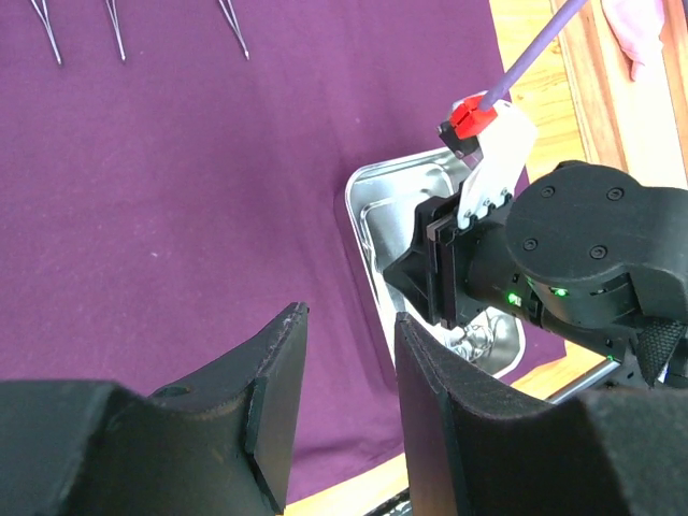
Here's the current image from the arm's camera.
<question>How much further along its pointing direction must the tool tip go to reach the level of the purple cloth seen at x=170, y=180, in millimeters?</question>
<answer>185 mm.</answer>
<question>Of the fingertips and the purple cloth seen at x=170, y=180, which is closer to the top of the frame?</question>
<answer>The purple cloth seen at x=170, y=180.</answer>
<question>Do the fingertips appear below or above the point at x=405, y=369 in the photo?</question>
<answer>Above.</answer>
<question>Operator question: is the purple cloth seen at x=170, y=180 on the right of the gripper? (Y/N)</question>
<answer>N.</answer>
